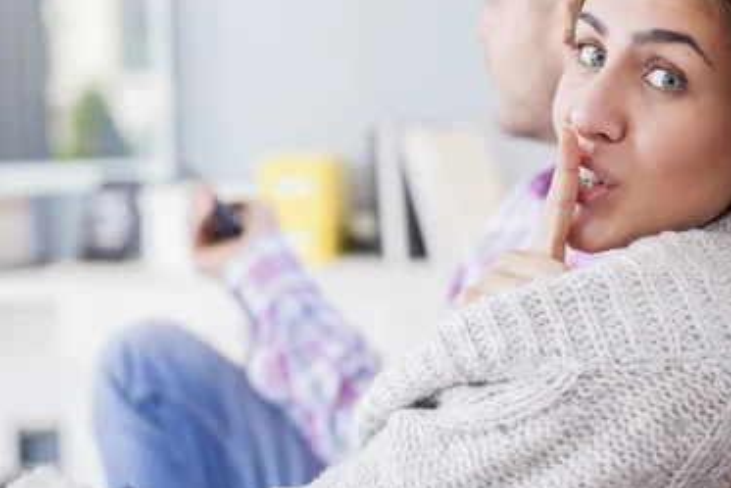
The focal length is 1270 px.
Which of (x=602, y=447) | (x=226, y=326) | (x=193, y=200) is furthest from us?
(x=226, y=326)

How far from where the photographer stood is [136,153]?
8.30ft

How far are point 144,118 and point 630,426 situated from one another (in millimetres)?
1976

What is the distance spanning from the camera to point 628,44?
789 millimetres

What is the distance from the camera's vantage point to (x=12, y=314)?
8.75 feet

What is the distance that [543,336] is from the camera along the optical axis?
0.70m

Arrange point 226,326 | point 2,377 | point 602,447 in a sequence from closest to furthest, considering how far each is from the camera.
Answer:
point 602,447 → point 226,326 → point 2,377

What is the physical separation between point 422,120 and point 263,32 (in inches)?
15.3

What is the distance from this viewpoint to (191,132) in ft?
8.57

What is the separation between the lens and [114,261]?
251 centimetres

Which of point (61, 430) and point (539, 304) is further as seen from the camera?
point (61, 430)

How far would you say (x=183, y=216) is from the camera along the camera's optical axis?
236 cm

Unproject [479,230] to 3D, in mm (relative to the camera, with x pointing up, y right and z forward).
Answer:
(24, 196, 2184)

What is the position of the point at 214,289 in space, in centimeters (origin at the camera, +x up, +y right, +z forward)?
(-8, -26, 218)

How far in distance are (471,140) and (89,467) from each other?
87 centimetres

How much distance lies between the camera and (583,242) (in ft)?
2.75

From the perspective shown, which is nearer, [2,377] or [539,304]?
[539,304]

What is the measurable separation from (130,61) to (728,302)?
1982 millimetres

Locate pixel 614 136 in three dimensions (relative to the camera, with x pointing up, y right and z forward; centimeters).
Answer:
(7, 16, 79)

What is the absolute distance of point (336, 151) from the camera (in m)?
2.57

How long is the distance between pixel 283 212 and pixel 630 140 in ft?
5.18

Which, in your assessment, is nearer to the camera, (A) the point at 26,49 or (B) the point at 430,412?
(B) the point at 430,412

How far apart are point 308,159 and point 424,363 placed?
1640mm
